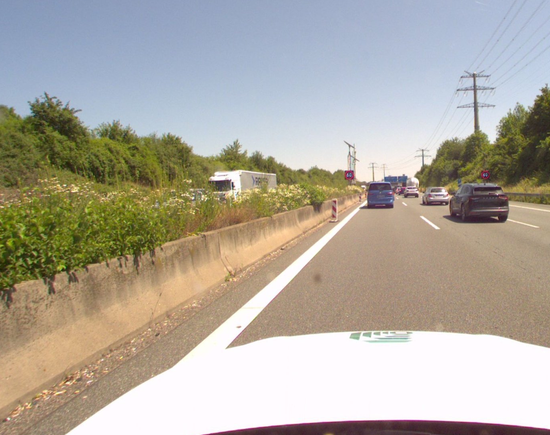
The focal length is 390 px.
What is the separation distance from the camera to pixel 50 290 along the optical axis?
3.87m

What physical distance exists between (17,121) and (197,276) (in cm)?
4008

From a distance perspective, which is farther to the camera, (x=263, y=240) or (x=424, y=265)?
(x=263, y=240)

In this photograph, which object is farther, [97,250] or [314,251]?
[314,251]

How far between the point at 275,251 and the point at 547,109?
46.0m

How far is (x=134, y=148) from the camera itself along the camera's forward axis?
164 ft

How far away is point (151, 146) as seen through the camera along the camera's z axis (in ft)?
180

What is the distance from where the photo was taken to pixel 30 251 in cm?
394

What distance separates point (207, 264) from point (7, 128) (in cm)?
3831

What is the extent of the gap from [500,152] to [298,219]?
5594 centimetres

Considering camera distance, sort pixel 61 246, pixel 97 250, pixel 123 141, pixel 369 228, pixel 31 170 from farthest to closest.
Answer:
pixel 123 141 > pixel 31 170 > pixel 369 228 > pixel 97 250 > pixel 61 246

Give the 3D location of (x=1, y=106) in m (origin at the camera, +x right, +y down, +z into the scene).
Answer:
(-25.50, -10.92, 45.30)

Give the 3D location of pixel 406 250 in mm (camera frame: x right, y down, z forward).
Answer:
(3123, 789, 8804)

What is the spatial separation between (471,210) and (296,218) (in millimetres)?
7051

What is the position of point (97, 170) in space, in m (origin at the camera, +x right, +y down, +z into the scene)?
(-15.68, -4.51, 41.49)

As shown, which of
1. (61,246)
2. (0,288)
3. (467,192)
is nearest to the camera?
(0,288)

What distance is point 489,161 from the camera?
176 ft

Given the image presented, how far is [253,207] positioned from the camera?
9.75 meters

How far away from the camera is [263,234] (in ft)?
31.2

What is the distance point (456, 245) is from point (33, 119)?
4122 cm

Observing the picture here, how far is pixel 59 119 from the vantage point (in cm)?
4064

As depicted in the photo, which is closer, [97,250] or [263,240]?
[97,250]

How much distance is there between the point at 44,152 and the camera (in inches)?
1462
